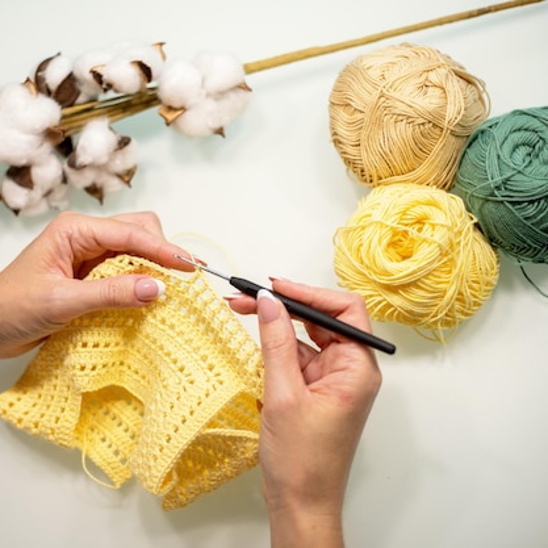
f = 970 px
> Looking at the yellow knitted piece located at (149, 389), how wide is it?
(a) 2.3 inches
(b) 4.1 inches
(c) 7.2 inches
c
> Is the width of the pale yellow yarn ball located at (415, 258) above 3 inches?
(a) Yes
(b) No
a
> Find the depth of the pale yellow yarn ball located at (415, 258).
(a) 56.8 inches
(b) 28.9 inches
b
